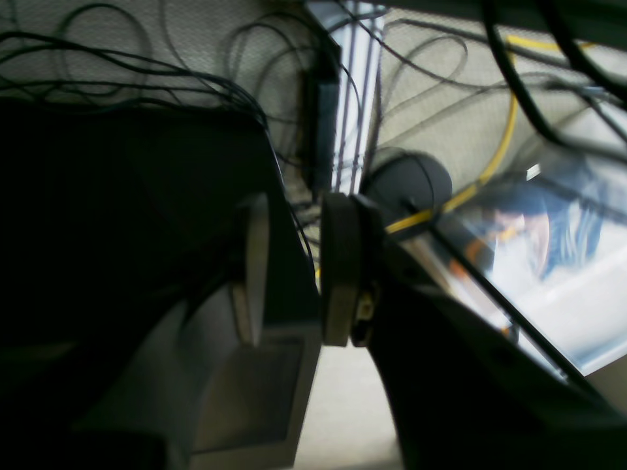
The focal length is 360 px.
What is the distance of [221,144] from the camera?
396 millimetres

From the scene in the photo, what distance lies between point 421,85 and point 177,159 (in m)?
0.363

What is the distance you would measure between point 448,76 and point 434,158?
126mm

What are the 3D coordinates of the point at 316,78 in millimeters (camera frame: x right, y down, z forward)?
(3, -204, 466)

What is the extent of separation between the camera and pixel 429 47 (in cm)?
49.0

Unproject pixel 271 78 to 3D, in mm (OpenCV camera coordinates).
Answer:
(-55, -204, 464)

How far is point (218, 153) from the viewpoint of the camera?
37.9 centimetres

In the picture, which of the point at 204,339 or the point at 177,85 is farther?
the point at 177,85

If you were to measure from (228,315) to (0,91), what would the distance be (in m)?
0.509

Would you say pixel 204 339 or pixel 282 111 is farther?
pixel 282 111

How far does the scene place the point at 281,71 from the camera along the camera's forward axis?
0.462 meters

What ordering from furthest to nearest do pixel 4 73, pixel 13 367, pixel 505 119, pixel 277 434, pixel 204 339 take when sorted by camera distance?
pixel 505 119 > pixel 4 73 > pixel 277 434 > pixel 13 367 > pixel 204 339

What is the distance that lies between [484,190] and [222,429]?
57.2cm

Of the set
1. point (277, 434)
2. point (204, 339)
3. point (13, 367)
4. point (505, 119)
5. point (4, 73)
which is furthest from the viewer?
point (505, 119)

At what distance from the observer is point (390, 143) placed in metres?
0.558

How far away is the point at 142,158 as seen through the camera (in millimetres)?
345

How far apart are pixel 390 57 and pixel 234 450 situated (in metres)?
0.491

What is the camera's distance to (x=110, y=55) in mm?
416

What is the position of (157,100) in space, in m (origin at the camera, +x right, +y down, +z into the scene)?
(-0.198, -0.170, 0.443)

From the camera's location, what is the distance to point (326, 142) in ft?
1.666

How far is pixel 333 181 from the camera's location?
0.546 m

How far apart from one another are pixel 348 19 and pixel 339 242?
43.7cm

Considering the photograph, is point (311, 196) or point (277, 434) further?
point (311, 196)
